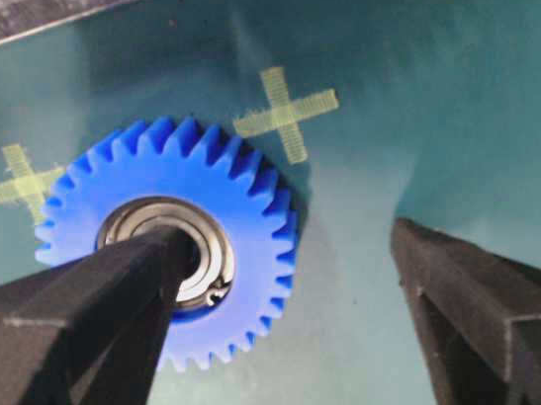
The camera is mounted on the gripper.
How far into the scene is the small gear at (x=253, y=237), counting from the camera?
6.0 inches

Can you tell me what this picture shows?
A blue toothed gear with a metal bearing in its centre sits on a dark teal surface, with two dark gripper fingers close by.

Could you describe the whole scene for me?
A close-up view looks onto a dark teal surface where a bright blue gear with a metal centre is resting. Crosses of yellowish tape mark the surface near it, and two dark gripper fingers reach in from the bottom left and right. A strip of a lighter edge shows at the top left.

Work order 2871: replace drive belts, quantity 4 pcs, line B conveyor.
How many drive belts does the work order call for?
4 pcs

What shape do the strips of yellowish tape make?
Crosses, like plus signs

